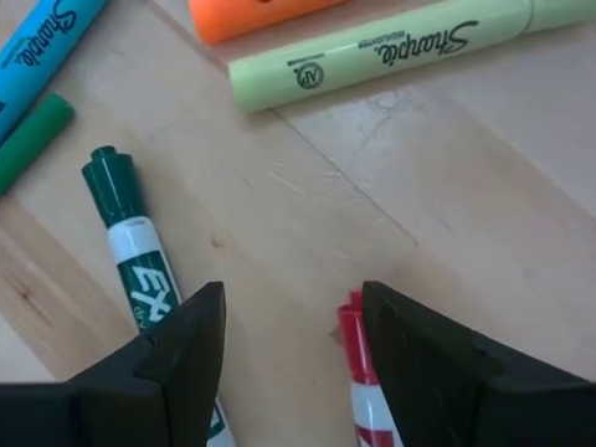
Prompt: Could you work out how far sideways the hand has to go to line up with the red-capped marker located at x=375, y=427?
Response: Right by 2.6cm

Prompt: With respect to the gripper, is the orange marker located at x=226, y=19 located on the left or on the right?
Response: Left

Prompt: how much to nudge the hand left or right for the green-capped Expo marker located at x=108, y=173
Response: Left by 6.1cm

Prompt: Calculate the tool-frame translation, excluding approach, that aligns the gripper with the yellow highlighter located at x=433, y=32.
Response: Right by 4.4cm, then up by 6.8cm

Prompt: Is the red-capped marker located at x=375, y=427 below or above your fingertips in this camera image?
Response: Below

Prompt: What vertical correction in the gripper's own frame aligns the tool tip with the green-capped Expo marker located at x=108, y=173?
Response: Up by 2.4cm

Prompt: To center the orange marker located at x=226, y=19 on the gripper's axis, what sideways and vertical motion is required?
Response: Left by 2.0cm, then up by 7.3cm

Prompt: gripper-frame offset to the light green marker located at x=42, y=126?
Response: Left by 9.1cm, then up by 3.8cm, then forward by 5.9cm

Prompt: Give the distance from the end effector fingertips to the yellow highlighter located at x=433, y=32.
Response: 9.0cm

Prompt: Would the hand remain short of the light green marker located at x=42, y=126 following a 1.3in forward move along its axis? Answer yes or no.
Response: Yes

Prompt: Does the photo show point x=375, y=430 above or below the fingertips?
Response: Below

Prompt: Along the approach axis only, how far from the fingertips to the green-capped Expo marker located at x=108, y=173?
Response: 4.0cm

